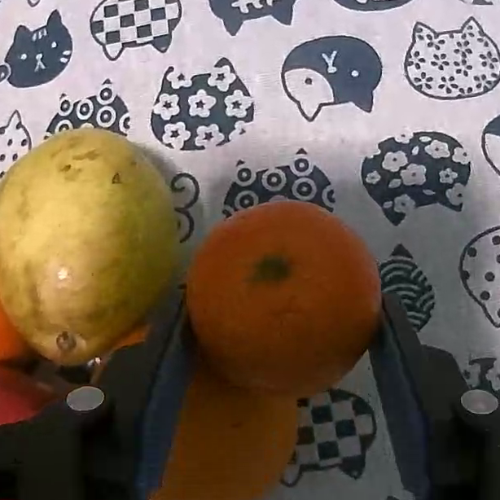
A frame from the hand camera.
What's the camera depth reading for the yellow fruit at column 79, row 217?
12.6 cm
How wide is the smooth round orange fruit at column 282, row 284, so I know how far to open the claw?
4.0 cm
